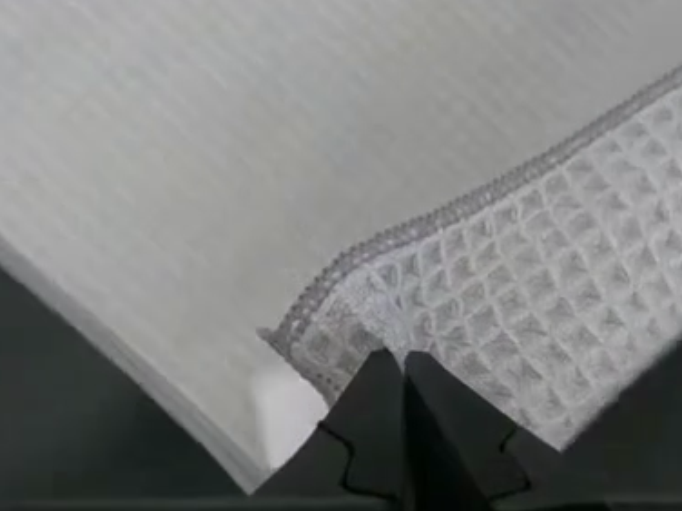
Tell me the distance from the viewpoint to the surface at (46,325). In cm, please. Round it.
20 cm
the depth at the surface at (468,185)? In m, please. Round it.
0.22 m
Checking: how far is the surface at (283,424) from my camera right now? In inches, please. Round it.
8 in
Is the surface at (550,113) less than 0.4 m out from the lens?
yes
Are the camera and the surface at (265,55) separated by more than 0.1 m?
yes
